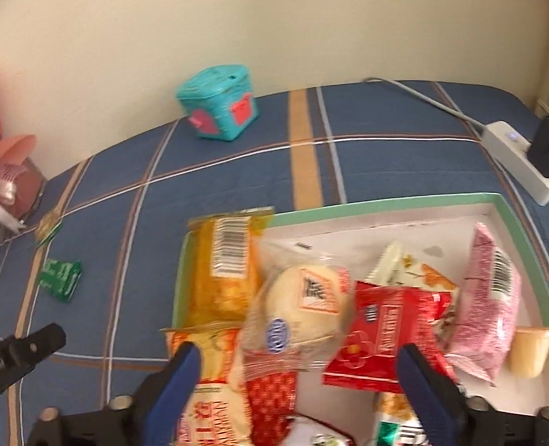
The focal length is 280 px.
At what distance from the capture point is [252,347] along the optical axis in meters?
0.151

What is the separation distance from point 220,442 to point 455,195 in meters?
0.257

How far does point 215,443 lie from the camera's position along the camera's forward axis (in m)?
0.121

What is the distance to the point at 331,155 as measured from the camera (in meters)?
0.298

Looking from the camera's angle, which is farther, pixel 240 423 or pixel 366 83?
pixel 366 83

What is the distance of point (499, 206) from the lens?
0.199m

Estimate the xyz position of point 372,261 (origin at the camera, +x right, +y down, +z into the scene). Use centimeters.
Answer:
(7.9, 3.0, 21.8)

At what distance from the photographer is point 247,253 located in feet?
0.654

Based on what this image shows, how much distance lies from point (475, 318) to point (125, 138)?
570 millimetres

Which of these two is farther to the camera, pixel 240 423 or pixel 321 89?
pixel 321 89

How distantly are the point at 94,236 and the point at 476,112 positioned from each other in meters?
0.569

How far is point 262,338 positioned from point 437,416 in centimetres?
10.8

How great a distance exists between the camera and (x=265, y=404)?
161mm

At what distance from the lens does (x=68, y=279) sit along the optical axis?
0.271 m

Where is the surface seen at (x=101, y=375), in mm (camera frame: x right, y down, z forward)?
(-177, 141, 209)

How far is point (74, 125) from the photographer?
16.72 inches

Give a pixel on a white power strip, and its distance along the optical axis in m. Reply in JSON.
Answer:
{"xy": [520, 160], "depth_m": 0.223}

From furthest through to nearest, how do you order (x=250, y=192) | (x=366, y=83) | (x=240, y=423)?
(x=366, y=83)
(x=250, y=192)
(x=240, y=423)

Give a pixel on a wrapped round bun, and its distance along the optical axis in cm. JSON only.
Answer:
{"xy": [305, 307], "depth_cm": 15.7}
